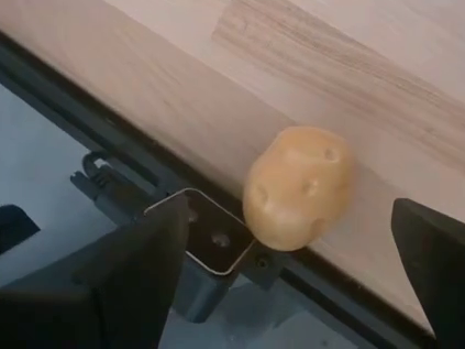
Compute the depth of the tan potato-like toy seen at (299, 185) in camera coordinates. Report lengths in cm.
That's 14.6 cm.
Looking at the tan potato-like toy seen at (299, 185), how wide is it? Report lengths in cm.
Just about 5.6 cm.
